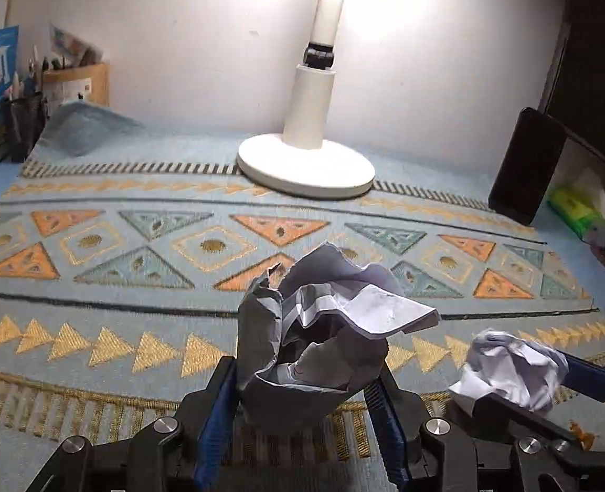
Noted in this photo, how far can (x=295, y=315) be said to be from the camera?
9.1cm

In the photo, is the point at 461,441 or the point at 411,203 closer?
the point at 461,441

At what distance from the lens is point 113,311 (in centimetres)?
16.1

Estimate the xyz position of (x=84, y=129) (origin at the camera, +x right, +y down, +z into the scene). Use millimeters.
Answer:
(-260, -149, 306)

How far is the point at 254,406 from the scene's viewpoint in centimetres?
9.1

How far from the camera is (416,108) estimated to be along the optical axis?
16.64 inches

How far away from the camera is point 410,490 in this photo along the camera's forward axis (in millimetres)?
56

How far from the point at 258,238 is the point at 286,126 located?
0.615 ft

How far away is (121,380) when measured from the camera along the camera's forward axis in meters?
0.129

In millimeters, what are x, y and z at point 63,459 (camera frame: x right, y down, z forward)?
(-59, 50, 49)

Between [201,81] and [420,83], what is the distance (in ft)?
0.978

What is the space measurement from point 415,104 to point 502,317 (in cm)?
33.1

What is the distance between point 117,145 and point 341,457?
409 mm

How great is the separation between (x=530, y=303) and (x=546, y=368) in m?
0.155

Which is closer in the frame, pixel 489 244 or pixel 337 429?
pixel 337 429

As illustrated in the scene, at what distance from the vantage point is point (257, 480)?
0.106m

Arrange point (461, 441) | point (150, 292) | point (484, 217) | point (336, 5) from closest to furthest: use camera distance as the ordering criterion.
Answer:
point (461, 441), point (150, 292), point (336, 5), point (484, 217)

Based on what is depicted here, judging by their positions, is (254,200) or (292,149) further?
(292,149)

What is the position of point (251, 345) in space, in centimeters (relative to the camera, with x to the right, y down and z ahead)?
(-1.5, 2.8, 8.8)

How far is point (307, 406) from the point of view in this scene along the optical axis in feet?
0.282

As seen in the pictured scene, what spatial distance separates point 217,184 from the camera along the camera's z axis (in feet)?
0.983

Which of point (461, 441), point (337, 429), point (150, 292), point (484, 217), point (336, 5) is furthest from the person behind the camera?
point (484, 217)

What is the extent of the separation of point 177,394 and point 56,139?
350mm
